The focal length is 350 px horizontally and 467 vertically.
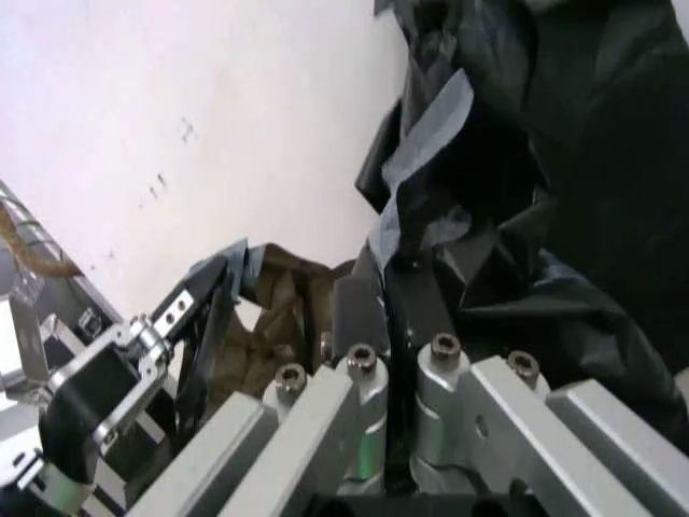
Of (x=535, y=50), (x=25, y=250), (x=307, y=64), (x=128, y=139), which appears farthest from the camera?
(x=25, y=250)

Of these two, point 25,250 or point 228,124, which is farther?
point 25,250

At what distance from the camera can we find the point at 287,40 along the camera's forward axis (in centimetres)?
36.7

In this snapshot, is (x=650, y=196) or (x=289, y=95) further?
(x=289, y=95)

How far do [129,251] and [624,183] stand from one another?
699mm

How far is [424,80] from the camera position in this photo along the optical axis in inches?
11.74

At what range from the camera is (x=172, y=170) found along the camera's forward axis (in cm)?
50.2

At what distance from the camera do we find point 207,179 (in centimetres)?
48.7

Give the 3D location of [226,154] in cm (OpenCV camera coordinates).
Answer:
(-15.0, -10.4, 45.7)

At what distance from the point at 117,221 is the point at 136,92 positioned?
0.205 m

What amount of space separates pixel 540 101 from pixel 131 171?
1.791 ft

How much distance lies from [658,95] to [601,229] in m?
0.084

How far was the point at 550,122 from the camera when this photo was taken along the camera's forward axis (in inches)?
10.96

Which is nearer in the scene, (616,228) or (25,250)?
(616,228)

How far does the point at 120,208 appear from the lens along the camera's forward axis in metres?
0.579

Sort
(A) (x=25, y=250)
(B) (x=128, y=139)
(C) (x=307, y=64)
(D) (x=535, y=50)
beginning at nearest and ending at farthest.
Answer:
(D) (x=535, y=50) < (C) (x=307, y=64) < (B) (x=128, y=139) < (A) (x=25, y=250)

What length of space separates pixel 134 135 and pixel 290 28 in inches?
11.26

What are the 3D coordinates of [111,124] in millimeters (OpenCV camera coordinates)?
(-336, -149, 506)

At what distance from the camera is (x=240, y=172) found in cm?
46.1

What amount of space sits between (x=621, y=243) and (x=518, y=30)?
0.162m

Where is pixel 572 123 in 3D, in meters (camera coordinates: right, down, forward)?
(0.183, -0.081, 0.273)

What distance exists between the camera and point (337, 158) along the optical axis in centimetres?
40.2

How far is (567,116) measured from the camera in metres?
0.273
